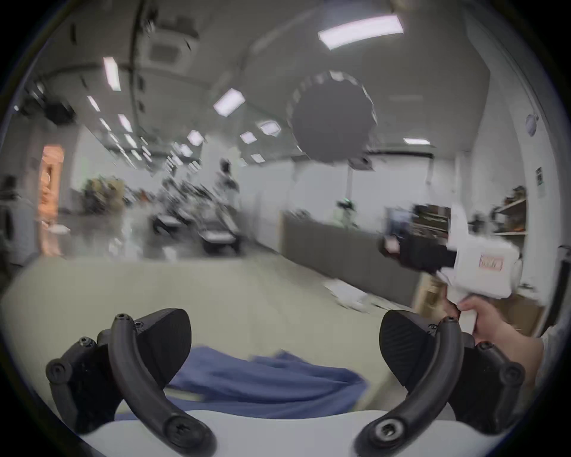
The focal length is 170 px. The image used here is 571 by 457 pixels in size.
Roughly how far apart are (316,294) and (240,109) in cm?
754.9

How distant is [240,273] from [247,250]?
2.515m

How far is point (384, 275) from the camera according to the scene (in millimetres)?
818

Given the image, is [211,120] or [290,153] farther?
[290,153]

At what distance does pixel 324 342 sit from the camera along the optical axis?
48.4cm

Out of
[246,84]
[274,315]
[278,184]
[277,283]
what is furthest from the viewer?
[246,84]

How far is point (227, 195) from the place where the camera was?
257.9cm

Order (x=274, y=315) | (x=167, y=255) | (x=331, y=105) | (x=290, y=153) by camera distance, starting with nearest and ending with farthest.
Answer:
(x=274, y=315)
(x=331, y=105)
(x=167, y=255)
(x=290, y=153)

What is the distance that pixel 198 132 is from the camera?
20.725 feet

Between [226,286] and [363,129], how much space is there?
147.2 cm

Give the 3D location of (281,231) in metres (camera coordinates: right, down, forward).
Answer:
(-0.034, 0.018, 1.496)

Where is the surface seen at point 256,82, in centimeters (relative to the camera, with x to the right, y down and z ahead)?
(-102.2, -520.8, 444.5)

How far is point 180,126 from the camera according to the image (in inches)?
234.96

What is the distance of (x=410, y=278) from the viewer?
70.9cm

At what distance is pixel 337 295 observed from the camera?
849mm

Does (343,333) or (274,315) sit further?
(274,315)

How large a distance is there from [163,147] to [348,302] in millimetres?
8864

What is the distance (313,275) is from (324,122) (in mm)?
1283

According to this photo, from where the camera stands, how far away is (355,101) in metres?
1.023

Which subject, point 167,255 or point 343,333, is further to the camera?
point 167,255

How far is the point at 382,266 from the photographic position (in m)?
0.834

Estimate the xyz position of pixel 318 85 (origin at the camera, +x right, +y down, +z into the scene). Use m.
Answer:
(0.288, -1.258, 1.103)

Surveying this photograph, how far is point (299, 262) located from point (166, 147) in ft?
27.186
